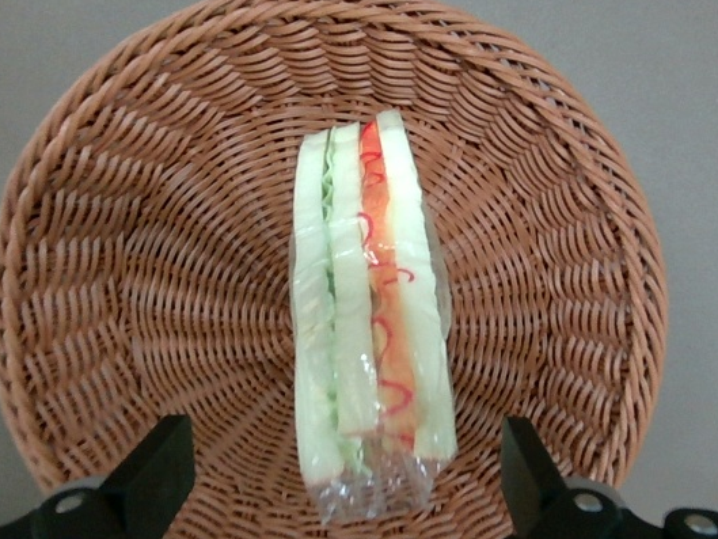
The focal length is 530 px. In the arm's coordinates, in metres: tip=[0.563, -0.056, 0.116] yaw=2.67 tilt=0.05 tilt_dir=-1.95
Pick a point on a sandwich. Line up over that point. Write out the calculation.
Sandwich: at (367, 318)
Spot straight below the gripper: (351, 425)
Error right in the picture ~ 0.006 m
Error up in the picture ~ 0.033 m
Picture right, in the arm's axes = (cos(yaw), sin(yaw)) = (cos(2.67), sin(2.67)) = (-0.891, 0.454)
Picture up, in the arm's axes = (-sin(yaw), cos(yaw)) = (-0.454, -0.891)
Move = error right * picture right + error up * picture up = 0.006 * (-0.891, 0.454) + 0.033 * (-0.454, -0.891) = (-0.020, -0.027) m
New position = tip + move = (0.563, -0.056) + (-0.020, -0.027) = (0.543, -0.083) m
Length of the move = sqrt((-0.020)**2 + (-0.027)**2) = 0.034 m
Lined up before moving (within 0.02 m)? 0.034 >= 0.02, so no
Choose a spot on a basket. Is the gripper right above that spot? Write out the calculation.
Basket: at (128, 265)
Spot straight below the gripper: (351, 425)
Error right in the picture ~ -0.121 m
Error up in the picture ~ 0.036 m
Picture right, in the arm's axes = (cos(yaw), sin(yaw)) = (cos(2.67), sin(2.67)) = (-0.891, 0.454)
Picture up, in the arm's axes = (-sin(yaw), cos(yaw)) = (-0.454, -0.891)
Move = error right * picture right + error up * picture up = -0.121 * (-0.891, 0.454) + 0.036 * (-0.454, -0.891) = (0.091, -0.087) m
New position = tip + move = (0.563, -0.056) + (0.091, -0.087) = (0.654, -0.143) m
Length of the move = sqrt(0.091**2 + (-0.087)**2) = 0.126 m
Lined up (within 0.02 m)? 0.126 >= 0.02, so no
